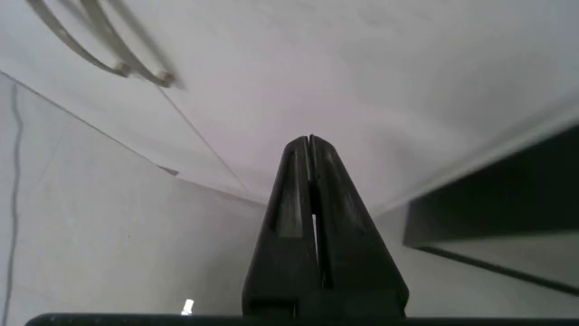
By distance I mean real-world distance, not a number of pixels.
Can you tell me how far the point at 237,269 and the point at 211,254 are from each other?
0.094 m

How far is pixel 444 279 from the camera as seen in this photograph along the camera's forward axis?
34.22 inches

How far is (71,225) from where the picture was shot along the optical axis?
97.3 centimetres

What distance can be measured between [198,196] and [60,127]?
0.617 meters

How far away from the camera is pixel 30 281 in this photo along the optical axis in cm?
93.8

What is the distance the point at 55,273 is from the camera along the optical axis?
938 mm

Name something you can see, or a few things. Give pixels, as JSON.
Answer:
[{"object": "handles", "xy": [111, 43]}]

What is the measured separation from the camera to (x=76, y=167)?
103.6cm

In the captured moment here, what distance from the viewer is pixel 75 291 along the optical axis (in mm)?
918

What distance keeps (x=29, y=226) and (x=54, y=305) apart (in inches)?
10.99

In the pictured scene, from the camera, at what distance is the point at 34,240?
0.971 m

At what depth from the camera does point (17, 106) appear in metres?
1.133

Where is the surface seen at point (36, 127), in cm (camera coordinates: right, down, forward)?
(-93.6, -12.7, 110.0)

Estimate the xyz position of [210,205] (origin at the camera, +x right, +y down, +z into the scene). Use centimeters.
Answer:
(-24.7, 14.0, 95.0)

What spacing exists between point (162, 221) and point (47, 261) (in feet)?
1.283
